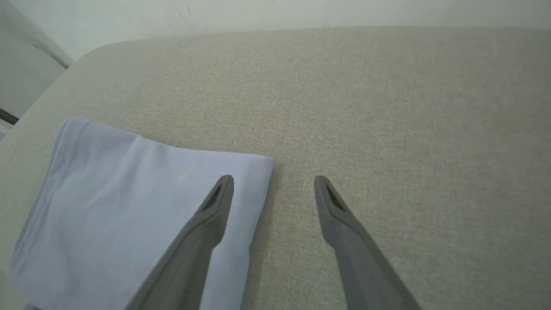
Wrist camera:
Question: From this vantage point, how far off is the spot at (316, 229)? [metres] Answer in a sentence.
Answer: The range from the camera to the spot at (316, 229) is 0.170 m.

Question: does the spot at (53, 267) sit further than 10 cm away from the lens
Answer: yep

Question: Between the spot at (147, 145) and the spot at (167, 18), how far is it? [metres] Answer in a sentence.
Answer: The straight-line distance between the spot at (167, 18) and the spot at (147, 145) is 0.541 m.

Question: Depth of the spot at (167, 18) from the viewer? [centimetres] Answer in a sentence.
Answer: The z-distance from the camera to the spot at (167, 18) is 58.8 cm.

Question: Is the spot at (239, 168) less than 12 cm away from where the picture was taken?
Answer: nope

